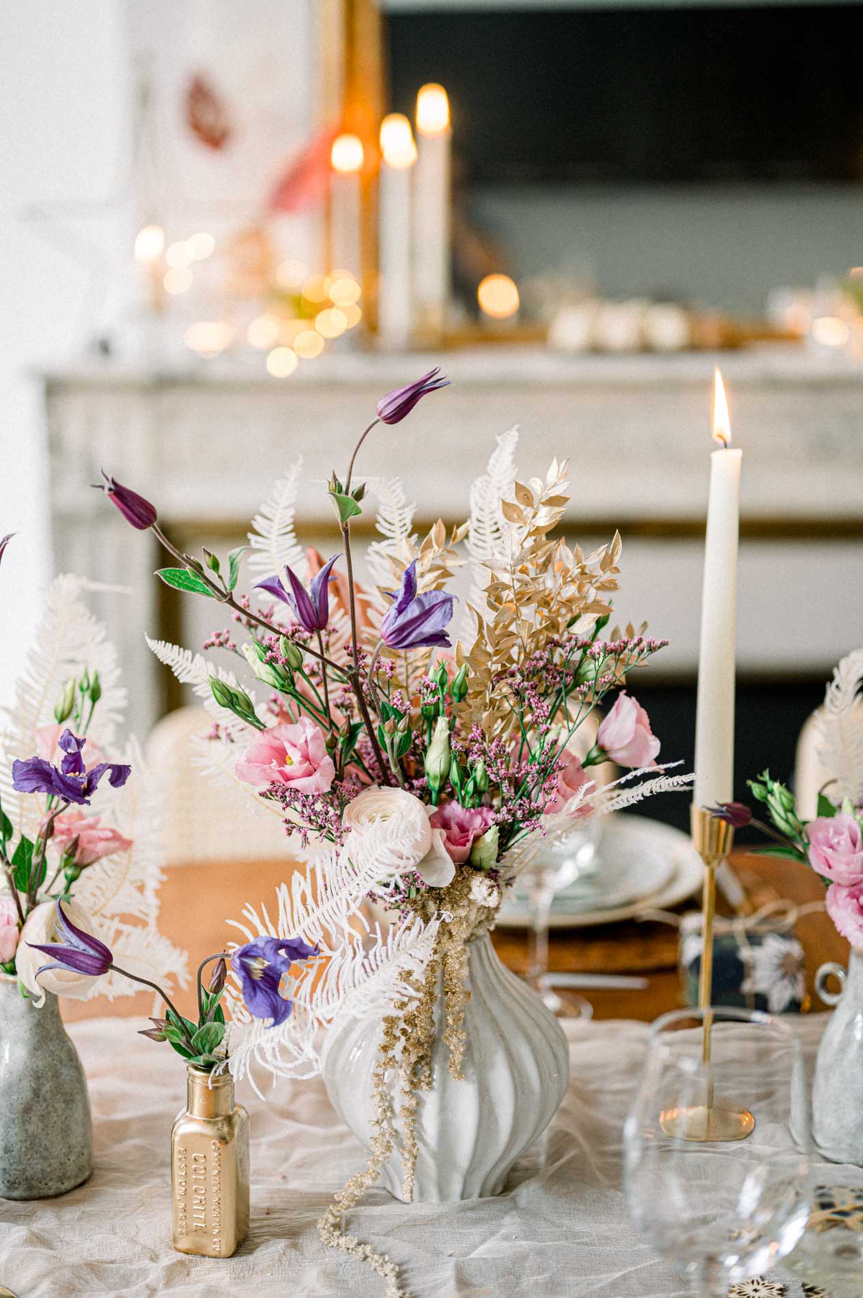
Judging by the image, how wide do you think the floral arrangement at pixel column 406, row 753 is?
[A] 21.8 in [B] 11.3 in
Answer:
B
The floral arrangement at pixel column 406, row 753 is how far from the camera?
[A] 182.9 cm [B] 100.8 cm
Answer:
B
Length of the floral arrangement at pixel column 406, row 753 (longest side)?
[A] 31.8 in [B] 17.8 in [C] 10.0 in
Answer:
B
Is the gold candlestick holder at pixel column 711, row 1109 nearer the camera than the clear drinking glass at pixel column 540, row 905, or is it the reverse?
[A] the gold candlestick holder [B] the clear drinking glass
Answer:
A
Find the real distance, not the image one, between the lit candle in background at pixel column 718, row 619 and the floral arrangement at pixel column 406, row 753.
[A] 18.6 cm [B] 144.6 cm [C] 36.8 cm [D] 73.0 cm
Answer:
A
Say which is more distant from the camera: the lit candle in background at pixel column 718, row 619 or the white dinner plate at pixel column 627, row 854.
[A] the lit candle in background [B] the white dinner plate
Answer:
B
